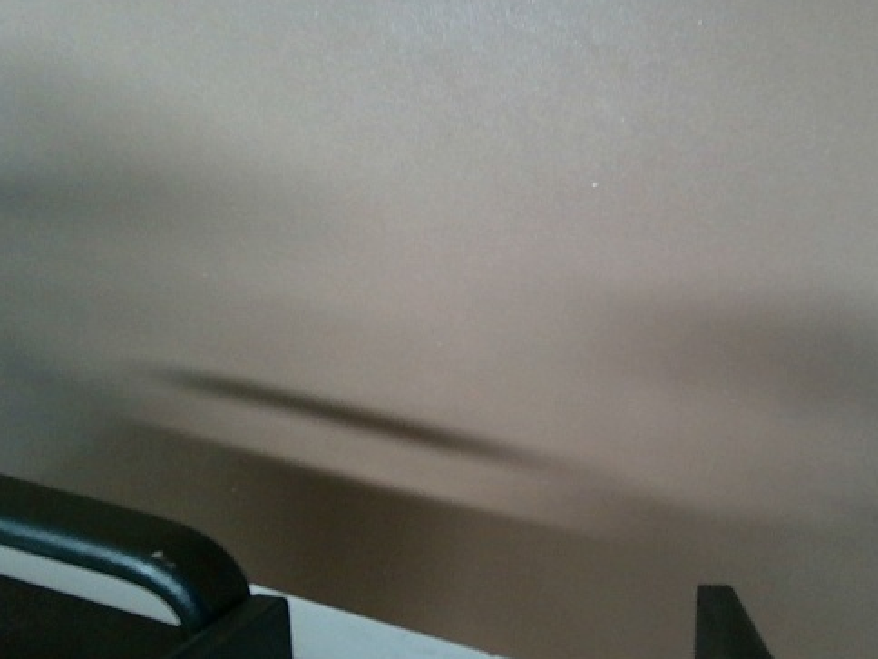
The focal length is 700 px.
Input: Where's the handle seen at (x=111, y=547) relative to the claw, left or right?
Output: Left
